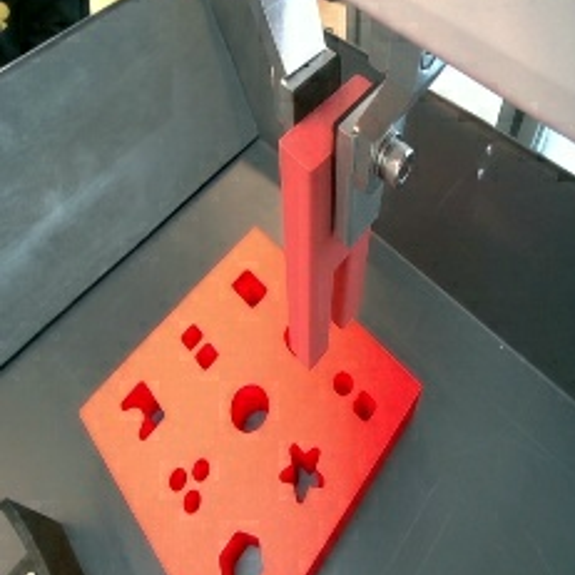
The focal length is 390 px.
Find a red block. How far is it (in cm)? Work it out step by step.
Pixel: (212, 459)
Edge pixels: (143, 341), (340, 528)
Span in pixels = √((340 - 143)² + (528 - 341)²) = 272 px
Physical span ≈ 23.3 cm
Distance from the camera = focal length · physical span / span in pixels = 390 · 23.3 / 272 = 33.4 cm
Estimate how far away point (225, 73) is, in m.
0.569
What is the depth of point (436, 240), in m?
0.434
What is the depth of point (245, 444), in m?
0.339
